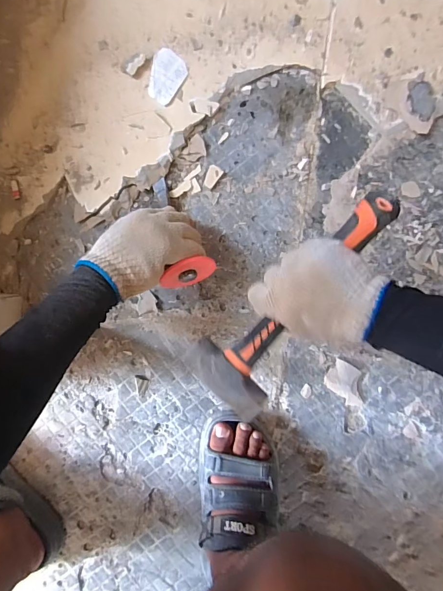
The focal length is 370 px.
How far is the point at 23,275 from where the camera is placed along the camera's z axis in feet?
1.74

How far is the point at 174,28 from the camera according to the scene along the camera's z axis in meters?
0.53

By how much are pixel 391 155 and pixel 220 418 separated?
0.46 m

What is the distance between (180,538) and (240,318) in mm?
347

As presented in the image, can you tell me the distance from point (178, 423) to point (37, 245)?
13.52 inches

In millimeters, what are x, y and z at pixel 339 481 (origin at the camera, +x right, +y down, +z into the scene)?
(171, 277, 586)

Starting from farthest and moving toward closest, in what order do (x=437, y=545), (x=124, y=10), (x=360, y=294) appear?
(x=437, y=545), (x=124, y=10), (x=360, y=294)

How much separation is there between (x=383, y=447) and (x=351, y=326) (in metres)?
0.31

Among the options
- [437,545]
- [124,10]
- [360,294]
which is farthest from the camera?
[437,545]

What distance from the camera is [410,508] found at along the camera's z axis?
0.59 meters

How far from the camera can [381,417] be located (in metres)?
0.59

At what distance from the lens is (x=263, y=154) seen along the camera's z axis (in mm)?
558

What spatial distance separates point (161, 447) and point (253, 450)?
139 millimetres

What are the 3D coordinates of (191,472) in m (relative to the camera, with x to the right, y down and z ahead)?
(-0.048, 0.266, 0.567)

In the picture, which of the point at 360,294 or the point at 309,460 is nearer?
the point at 360,294

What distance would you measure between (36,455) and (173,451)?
20.9 cm

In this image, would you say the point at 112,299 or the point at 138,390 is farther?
the point at 138,390

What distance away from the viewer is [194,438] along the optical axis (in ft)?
1.86

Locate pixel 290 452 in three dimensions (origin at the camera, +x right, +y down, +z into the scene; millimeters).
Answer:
(100, 235, 580)

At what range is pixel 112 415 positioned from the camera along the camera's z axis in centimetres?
55.8

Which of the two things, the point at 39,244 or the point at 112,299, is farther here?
the point at 39,244

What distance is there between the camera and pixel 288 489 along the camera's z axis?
1.901 feet

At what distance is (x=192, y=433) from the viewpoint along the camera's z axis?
1.862 feet
